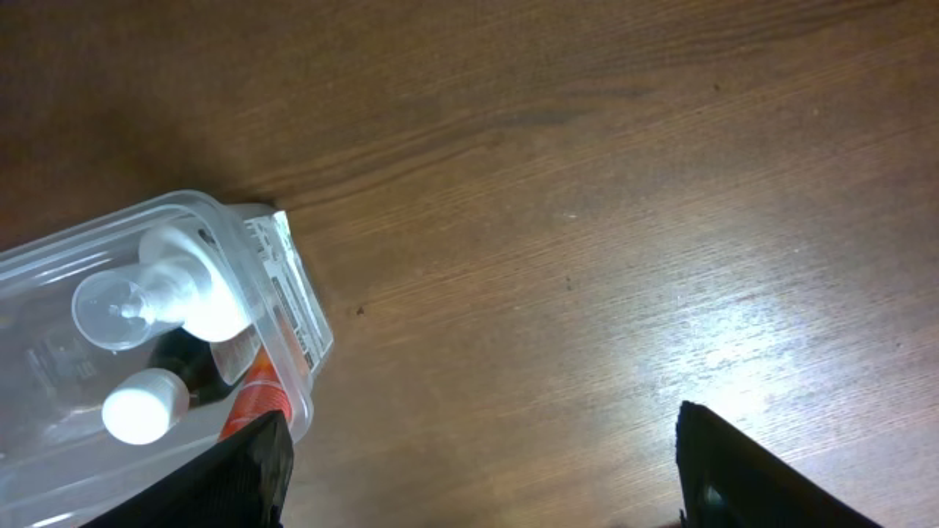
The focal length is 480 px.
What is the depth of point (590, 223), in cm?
31.6
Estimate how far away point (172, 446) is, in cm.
34.3
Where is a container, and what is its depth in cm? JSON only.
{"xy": [74, 471], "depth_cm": 34.7}
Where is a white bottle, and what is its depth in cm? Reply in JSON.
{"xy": [148, 298], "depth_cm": 18.1}
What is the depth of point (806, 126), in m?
0.306
